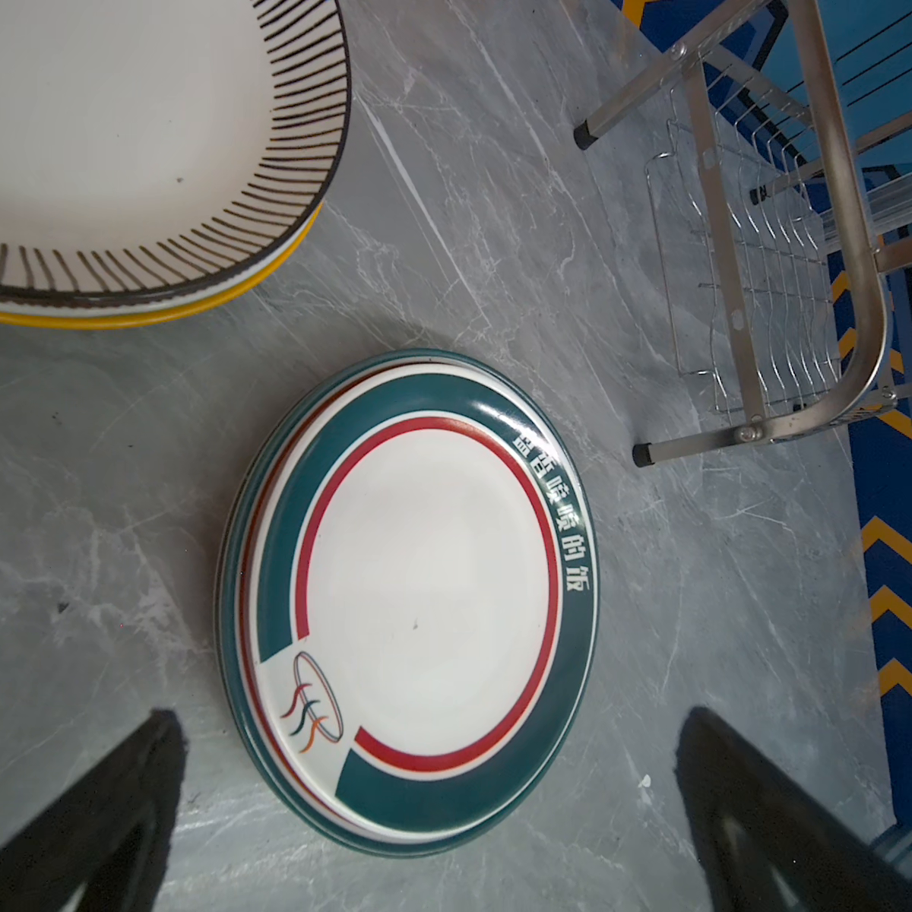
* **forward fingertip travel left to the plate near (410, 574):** 0.113 meters.
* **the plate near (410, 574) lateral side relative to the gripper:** Left.
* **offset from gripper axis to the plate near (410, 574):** Left by 0.012 meters and down by 0.058 meters.
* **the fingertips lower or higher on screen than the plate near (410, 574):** Lower.
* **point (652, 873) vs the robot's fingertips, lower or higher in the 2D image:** Lower.
